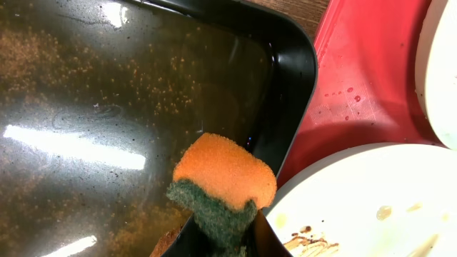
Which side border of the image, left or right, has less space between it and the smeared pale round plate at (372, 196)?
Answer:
right
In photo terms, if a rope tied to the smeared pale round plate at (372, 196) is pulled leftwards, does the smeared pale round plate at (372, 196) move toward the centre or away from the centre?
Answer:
toward the centre
